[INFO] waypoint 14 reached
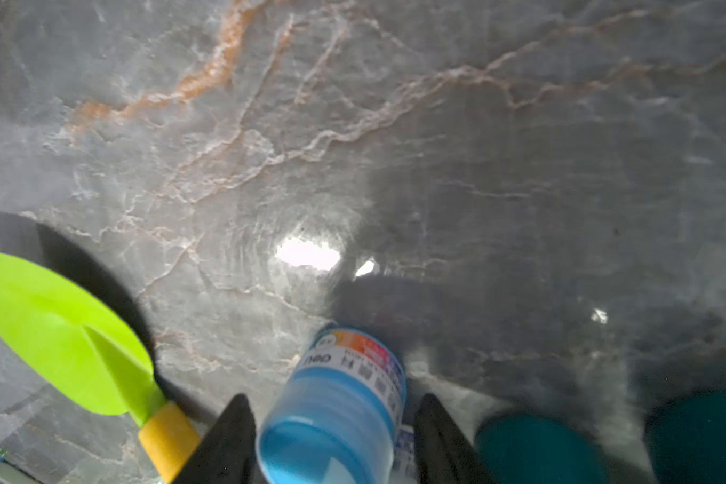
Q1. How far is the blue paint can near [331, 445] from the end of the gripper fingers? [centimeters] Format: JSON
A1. {"estimate_cm": 1.2}

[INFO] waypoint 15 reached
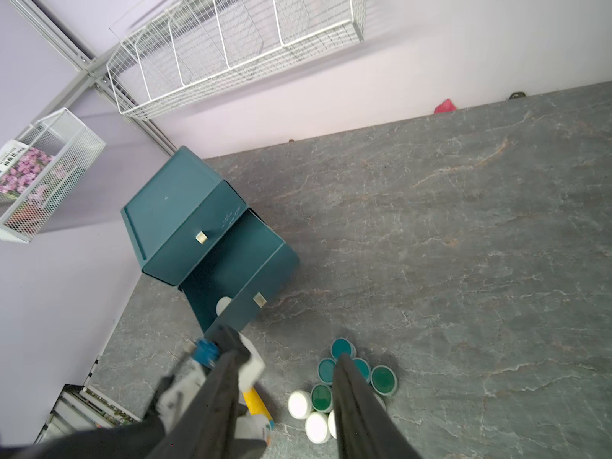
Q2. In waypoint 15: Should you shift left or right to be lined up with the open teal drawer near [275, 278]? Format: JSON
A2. {"estimate": "left"}

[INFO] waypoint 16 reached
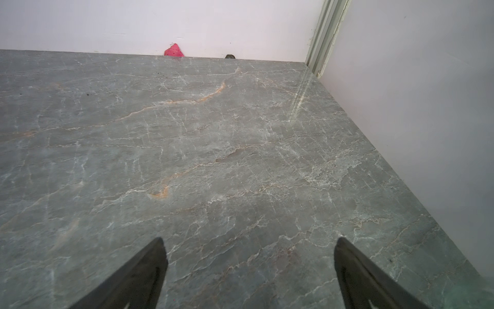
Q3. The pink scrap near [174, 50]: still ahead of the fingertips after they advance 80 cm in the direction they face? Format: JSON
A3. {"estimate": false}

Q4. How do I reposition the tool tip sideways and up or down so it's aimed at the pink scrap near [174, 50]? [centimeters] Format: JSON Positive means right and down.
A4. {"right_cm": -16.5, "down_cm": -10.0}

